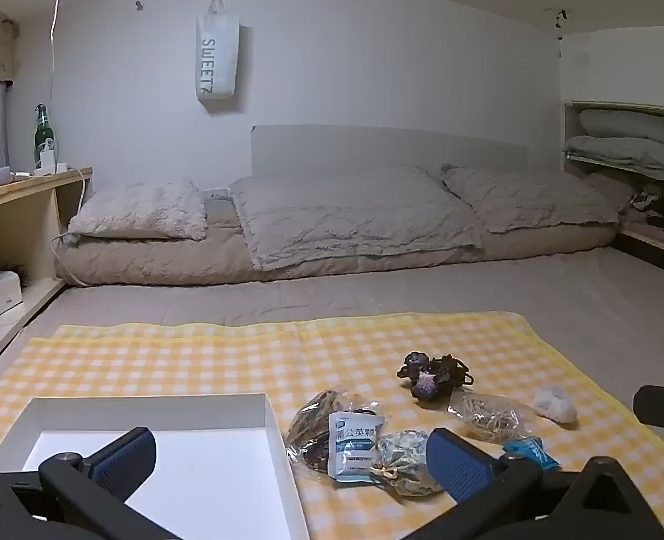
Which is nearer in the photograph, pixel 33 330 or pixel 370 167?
pixel 33 330

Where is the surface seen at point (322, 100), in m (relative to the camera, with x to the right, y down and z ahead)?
(-0.022, -0.591, 1.343)

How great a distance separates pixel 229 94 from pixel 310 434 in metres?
1.09

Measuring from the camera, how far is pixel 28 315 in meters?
0.69

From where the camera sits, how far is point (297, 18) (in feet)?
4.03

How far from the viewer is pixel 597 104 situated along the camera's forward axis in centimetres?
139.8

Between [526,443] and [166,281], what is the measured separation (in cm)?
86.2

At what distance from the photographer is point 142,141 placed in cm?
121.8

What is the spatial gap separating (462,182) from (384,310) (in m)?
0.79

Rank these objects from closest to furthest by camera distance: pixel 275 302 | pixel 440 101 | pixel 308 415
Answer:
1. pixel 308 415
2. pixel 275 302
3. pixel 440 101

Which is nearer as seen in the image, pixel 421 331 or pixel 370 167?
pixel 421 331

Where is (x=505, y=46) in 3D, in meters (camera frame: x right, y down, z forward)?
(0.740, -0.966, 1.437)

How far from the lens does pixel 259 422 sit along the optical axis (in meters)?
0.47

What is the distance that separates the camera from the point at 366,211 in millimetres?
1170

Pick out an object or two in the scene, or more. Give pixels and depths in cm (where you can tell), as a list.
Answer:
- empty white box [161,462]
- blue packet [531,451]
- white medicine sachet [355,443]: 41.8 cm
- floral cloth pouch [402,462]: 36.7 cm
- yellow checked cloth [237,358]: 65.2 cm
- green bottle [44,135]: 104.6 cm

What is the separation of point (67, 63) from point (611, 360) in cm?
171.6

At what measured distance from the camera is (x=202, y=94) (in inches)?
46.45

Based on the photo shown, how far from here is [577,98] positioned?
1.48 m
